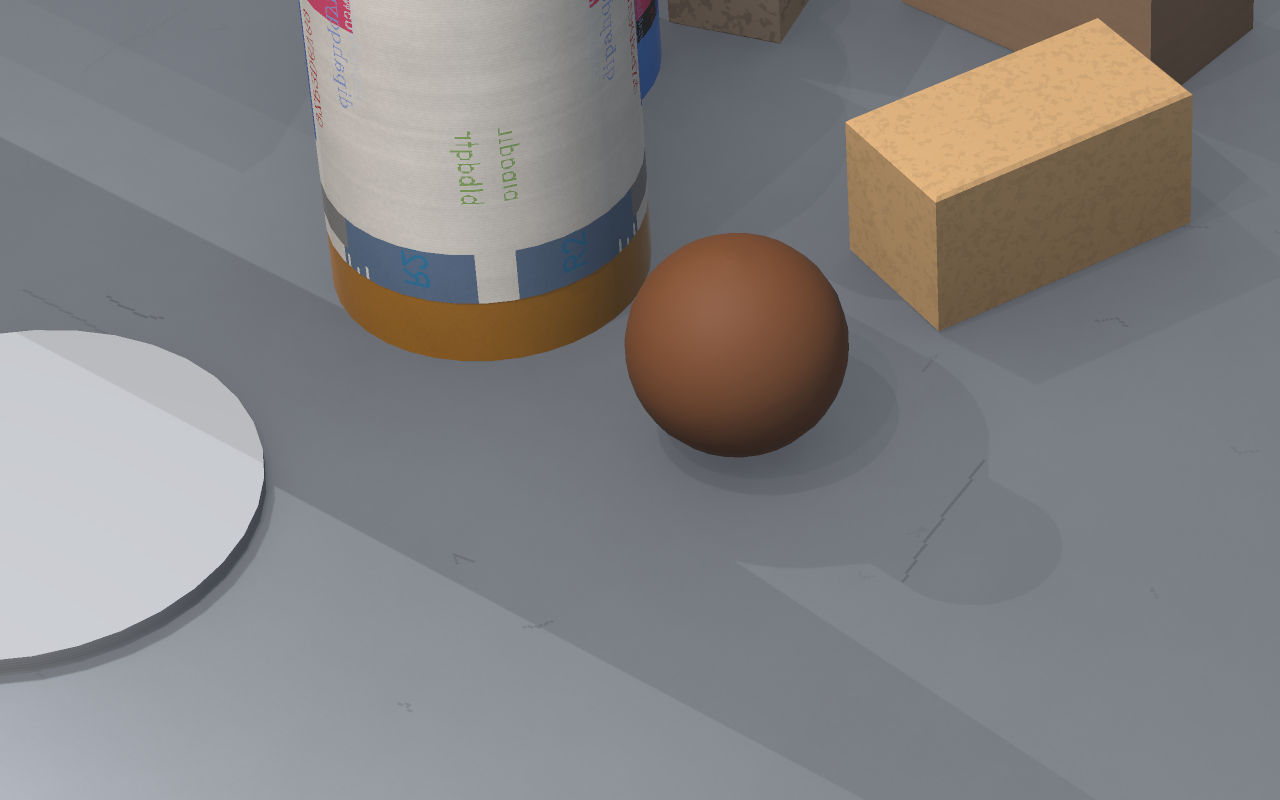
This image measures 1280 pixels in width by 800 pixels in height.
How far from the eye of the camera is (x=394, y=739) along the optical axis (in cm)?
91.6

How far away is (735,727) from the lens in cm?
91.3

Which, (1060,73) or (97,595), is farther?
(1060,73)

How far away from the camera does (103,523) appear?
0.96m

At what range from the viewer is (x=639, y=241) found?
1010 mm

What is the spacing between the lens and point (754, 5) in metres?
1.08

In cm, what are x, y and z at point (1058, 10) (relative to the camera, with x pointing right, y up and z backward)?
(9.0, 8.3, -105.6)

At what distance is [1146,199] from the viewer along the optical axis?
3.316 ft

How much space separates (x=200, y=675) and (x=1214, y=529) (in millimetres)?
196

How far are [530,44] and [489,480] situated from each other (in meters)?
0.09

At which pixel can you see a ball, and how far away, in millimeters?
(736, 344), 943 millimeters

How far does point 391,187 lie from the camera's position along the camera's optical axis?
3.208 ft

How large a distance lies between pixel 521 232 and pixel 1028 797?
0.17 m

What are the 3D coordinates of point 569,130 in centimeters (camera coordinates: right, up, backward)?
(-1.4, 5.3, -97.2)

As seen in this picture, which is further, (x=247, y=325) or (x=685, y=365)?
(x=247, y=325)

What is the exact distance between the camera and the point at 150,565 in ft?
3.12

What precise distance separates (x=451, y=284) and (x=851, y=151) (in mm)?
87
